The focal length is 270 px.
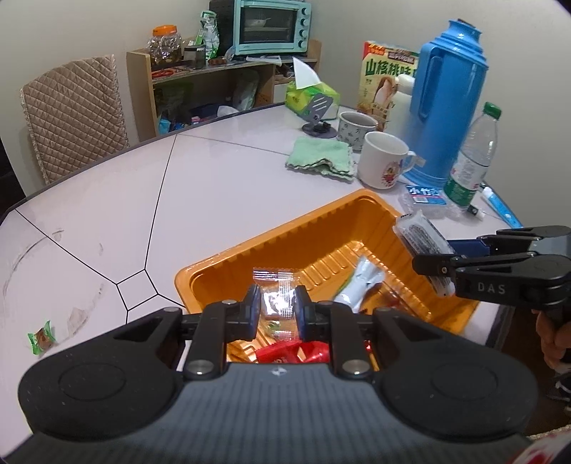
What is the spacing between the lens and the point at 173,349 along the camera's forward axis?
79 mm

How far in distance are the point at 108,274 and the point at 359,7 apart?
1360 millimetres

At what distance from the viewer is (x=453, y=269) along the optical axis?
0.168m

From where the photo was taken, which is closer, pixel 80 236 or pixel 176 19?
pixel 80 236

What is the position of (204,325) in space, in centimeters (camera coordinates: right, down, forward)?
(-2.5, 3.4, 8.3)

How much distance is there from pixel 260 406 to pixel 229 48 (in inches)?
51.97

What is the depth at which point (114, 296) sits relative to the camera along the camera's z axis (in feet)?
0.916

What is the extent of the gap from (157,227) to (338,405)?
1.233ft

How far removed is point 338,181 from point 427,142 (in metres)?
0.199

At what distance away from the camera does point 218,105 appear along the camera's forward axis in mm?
1230

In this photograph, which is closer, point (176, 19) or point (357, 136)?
point (357, 136)

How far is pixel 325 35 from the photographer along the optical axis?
1.109m

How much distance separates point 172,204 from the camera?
40.4cm

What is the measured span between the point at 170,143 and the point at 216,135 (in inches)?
4.25

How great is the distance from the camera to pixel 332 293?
309 millimetres

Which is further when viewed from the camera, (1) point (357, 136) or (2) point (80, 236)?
(1) point (357, 136)

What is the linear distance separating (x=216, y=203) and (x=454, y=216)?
442 mm

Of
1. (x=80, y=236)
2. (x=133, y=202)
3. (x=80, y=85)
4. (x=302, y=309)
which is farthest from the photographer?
(x=80, y=85)

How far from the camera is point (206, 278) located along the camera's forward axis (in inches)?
9.83

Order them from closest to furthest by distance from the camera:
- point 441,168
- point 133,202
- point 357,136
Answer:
point 133,202 < point 441,168 < point 357,136

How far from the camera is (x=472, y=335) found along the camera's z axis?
267 millimetres

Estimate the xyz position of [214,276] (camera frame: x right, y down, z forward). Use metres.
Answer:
(-0.063, 0.050, 0.255)

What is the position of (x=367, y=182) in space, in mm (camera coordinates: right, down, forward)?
(162, -80, 465)
